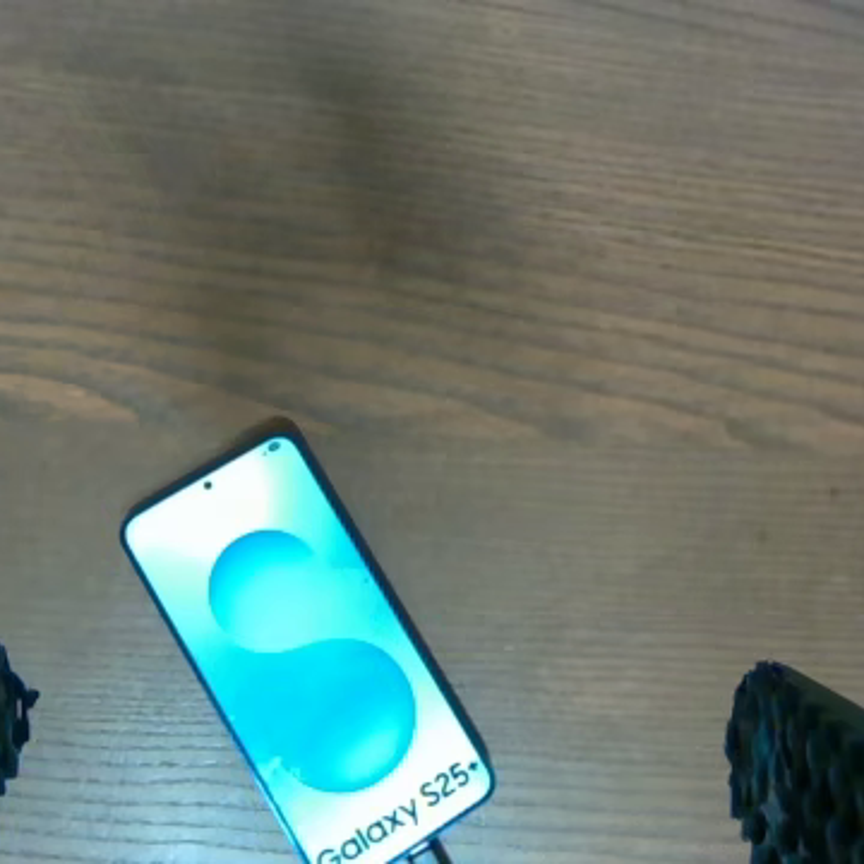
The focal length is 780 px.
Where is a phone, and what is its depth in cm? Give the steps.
Pixel: (346, 718)
Endpoints: (216, 709), (396, 603)
Size in the image = √((396 - 216)² + (709 - 603)²) = 209 px
True size ≈ 7.5 cm
Distance = focal length · true size / size in the image = 780 · 7.5 / 209 = 28.0 cm
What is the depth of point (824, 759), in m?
0.080
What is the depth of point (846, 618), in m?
0.320
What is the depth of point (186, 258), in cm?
31.0
